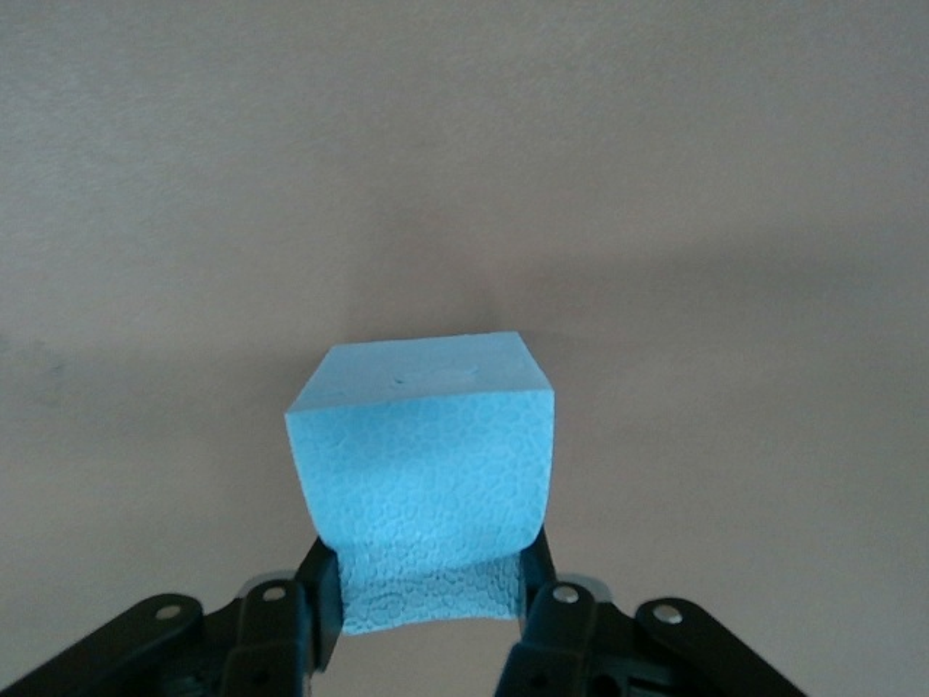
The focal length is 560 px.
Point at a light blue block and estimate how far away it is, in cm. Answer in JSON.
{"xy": [421, 436], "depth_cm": 12.6}
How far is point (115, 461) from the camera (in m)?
0.19
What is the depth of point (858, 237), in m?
0.19
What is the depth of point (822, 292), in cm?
19.1
